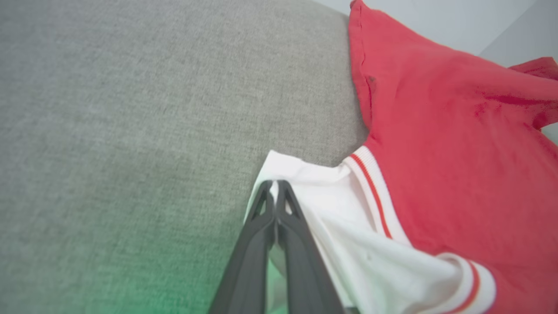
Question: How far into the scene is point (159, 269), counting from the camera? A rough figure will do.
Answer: About 8 centimeters

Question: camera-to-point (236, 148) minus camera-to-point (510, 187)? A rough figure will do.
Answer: About -4 centimeters

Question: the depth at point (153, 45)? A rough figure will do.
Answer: About 13 centimeters

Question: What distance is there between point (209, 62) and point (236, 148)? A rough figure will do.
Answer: About 7 centimeters

